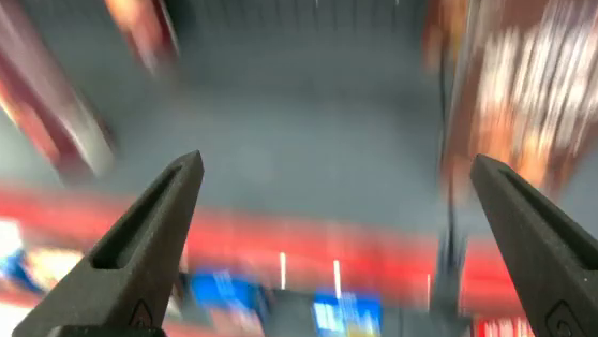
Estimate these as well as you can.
Weighing the spot at pixel (146,163) against the spot at pixel (324,27) for camera distance, the nearer is the spot at pixel (146,163).
Seen from the camera, the spot at pixel (422,123) lies at a depth of 33.7 cm.
In this image, the depth of the spot at pixel (539,48) is roughly 19.0 cm.
Depth comparison of the spot at pixel (212,210) and the spot at pixel (458,138): the farther is the spot at pixel (212,210).
The distance between the lens and the spot at pixel (322,228) is 27.7 cm.
A string stretched from the spot at pixel (212,210) to the spot at pixel (324,27) would measure 28.2 cm.
